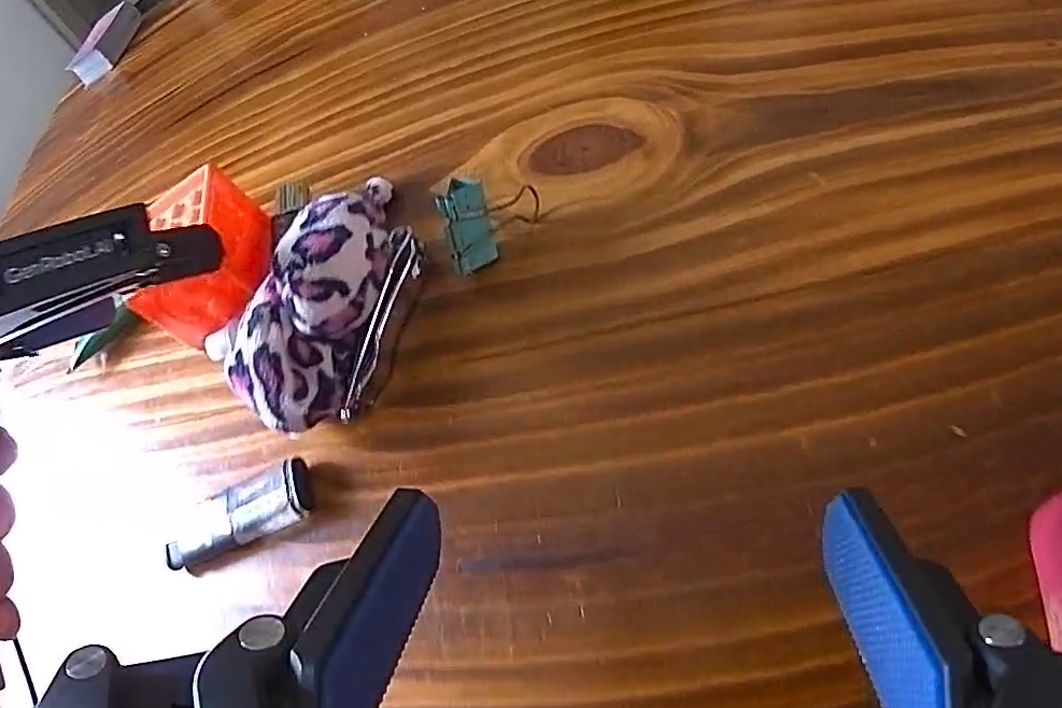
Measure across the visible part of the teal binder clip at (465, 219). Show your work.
Actual span ≈ 3.5 cm
Edge pixels: (454, 178), (480, 270)
Apparent span = √((480 − 454)² + (270 − 178)²) = 96 px
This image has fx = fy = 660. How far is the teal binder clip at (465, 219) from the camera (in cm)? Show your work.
Depth = focal length × actual span / apparent span = 660 × 3.5 / 96 = 24.1 cm
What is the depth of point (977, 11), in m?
0.248
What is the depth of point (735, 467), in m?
0.188
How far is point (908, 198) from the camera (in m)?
0.213
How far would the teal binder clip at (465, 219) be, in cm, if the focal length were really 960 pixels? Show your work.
Depth = focal length × actual span / apparent span = 960 × 3.5 / 96 = 35.0 cm
